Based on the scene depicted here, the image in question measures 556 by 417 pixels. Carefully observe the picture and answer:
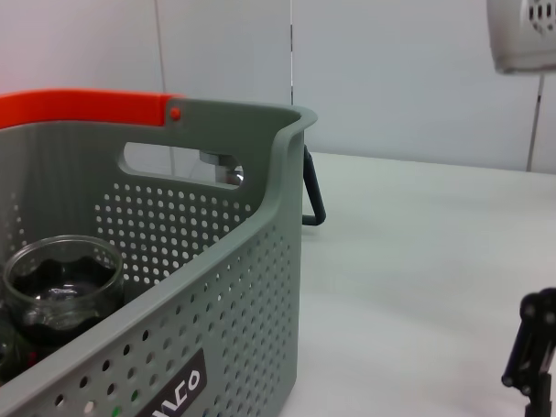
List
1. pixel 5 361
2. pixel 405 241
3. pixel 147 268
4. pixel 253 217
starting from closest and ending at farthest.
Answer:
pixel 253 217 → pixel 5 361 → pixel 147 268 → pixel 405 241

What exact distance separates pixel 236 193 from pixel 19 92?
187 millimetres

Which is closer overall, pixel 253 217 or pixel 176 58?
pixel 253 217

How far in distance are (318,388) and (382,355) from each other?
63 millimetres

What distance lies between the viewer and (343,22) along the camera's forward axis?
0.889 metres

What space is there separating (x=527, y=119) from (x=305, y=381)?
2.014 feet

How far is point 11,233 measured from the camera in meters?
0.433

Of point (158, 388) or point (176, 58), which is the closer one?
point (158, 388)

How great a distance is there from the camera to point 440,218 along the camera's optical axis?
26.76 inches

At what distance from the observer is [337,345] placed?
441mm

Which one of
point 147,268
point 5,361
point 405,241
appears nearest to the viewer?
point 5,361

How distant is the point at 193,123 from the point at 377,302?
0.755 ft

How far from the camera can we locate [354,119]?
36.85 inches

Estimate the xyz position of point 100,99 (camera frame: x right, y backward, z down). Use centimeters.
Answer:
(-13.6, -43.1, -8.4)

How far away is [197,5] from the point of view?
0.660 metres

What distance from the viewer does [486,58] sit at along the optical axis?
2.719ft

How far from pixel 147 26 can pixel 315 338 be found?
1.171 feet

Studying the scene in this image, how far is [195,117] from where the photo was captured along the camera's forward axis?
0.402 m

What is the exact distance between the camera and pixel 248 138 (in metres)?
0.384

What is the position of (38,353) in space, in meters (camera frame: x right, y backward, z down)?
(-0.153, -0.361, 0.093)

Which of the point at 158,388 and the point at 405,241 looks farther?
the point at 405,241

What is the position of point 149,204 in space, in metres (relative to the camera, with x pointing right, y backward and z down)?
(-0.102, -0.444, -0.003)

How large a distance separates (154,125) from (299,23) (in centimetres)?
56.5
